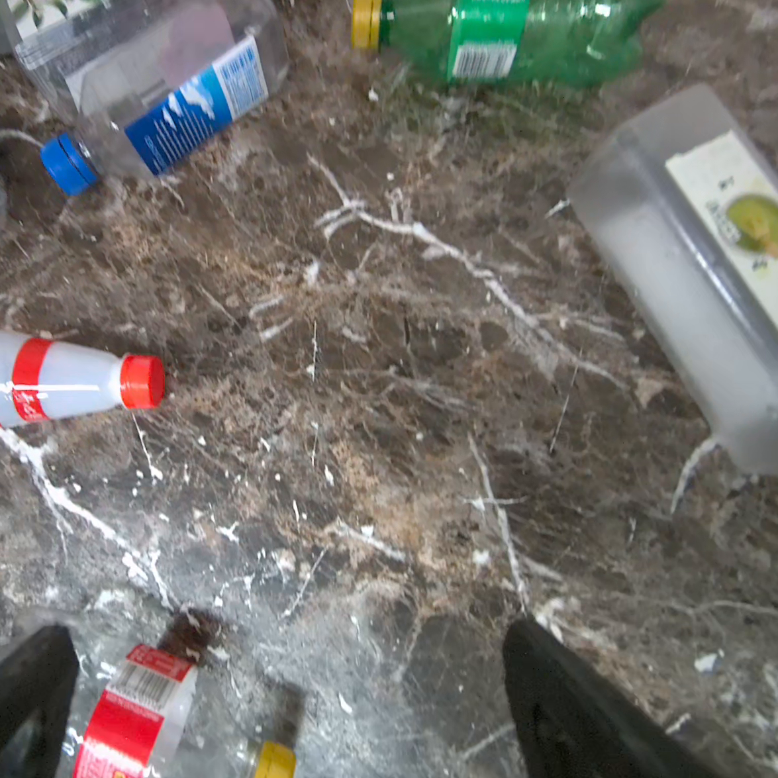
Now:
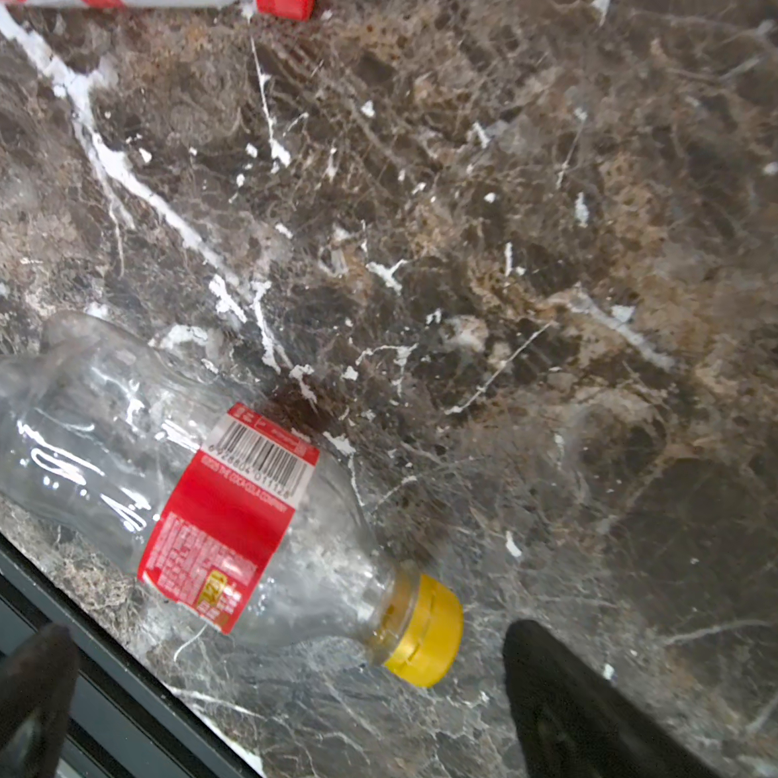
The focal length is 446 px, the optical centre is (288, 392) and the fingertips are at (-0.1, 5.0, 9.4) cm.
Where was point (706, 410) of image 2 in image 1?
[433, 581]
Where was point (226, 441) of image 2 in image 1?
[122, 678]
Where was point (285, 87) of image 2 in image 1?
[154, 436]
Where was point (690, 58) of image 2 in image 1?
[361, 388]
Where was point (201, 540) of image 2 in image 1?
[107, 752]
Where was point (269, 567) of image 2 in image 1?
[152, 762]
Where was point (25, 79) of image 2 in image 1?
[3, 455]
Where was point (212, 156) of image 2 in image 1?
[117, 481]
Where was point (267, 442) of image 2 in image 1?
[150, 673]
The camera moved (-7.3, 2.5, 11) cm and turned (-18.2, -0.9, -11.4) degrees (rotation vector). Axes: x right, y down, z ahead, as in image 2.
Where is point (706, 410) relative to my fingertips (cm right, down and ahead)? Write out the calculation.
In image 1: (433, 581)
Lens distortion: small
Corrected for the turn = (433, 581) rotated by (18.2, 0.9, 11.4) degrees = (404, 453)
Shift in x = 404 - 706 = -302 px
Pixels from centre = 404 - 288 = 116 px
Depth = (focal length × move right - pixels from centre × move ahead) / shift = (446 × (-7.3) - 116 × 11) / (-302) = (-3255.8 - 1276) / (-302) = -4531.8 / (-302) = 15.0 cm
Right of the camera = (x - centre x) × depth / focal length = (706 - 288) × 15.0 / 446 = 14.1 cm
Down from the camera = (y - centre y) × depth / focal length = (410 - 392) × 15.0 / 446 = 0.6 cm
From the fingertips = (right, down, depth) - fingertips = (14.1, 0.6, 15.0) - (-0.1, 5.0, 9.4) = (14.2, -4.4, 5.6) cm
Between the fingers? no
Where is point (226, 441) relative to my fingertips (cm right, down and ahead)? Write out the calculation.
In image 1: (122, 678)
Lens distortion: small
Corrected for the turn = (122, 678) rotated by (18.2, 0.9, 11.4) degrees = (116, 476)
Shift in x = 116 - 226 = -110 px
Pixels from centre = 116 - 288 = -172 px
Depth = (focal length × move right - pixels from centre × move ahead) / shift = (446 × (-7.3) - (-172) × 11) / (-110) = (-3255.8 - (-1892)) / (-110) = -1363.8 / (-110) = 12.4 cm
Right of the camera = (x - centre x) × depth / focal length = (226 - 288) × 12.4 / 446 = -1.7 cm
Down from the camera = (y - centre y) × depth / focal length = (441 - 392) × 12.4 / 446 = 1.4 cm
From the fingertips = (right, down, depth) - fingertips = (-1.7, 1.4, 12.4) - (-0.1, 5.0, 9.4) = (-1.6, -3.6, 3.0) cm
Between the fingers? no
